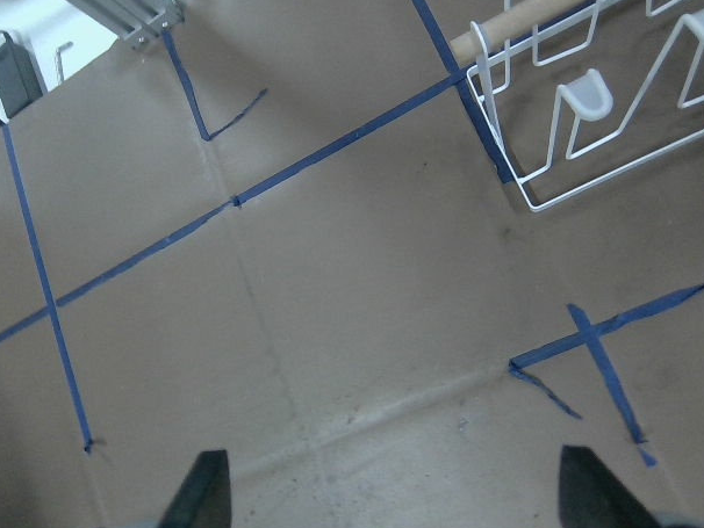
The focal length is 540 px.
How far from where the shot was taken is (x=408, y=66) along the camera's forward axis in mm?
482

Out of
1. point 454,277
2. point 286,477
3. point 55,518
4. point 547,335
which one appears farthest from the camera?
point 55,518

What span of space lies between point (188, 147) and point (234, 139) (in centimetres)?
5.3

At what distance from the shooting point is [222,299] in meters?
0.521

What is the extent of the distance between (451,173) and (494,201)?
1.72 inches

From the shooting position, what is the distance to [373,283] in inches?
18.62

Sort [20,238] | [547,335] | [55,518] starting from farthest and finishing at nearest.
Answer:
1. [20,238]
2. [55,518]
3. [547,335]

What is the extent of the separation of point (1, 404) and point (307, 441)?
37.7 centimetres

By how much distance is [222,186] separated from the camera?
0.534 meters

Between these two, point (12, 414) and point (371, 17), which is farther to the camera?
point (12, 414)

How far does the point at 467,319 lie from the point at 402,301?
0.057m

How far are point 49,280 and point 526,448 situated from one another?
52.1 centimetres

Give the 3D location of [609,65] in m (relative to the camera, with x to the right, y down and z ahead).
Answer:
(0.202, -0.156, 0.425)

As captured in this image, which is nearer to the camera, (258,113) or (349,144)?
(349,144)

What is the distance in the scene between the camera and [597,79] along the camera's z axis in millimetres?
276

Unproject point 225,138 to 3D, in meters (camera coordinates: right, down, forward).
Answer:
(-0.125, -0.125, 0.538)

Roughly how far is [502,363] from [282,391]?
196mm

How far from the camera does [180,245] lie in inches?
21.41

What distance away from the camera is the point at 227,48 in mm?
548

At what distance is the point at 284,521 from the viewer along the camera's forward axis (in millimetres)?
479

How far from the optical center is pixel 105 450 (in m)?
0.551

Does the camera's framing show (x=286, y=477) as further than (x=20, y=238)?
No

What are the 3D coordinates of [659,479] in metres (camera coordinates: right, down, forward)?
(0.220, 0.155, 0.386)
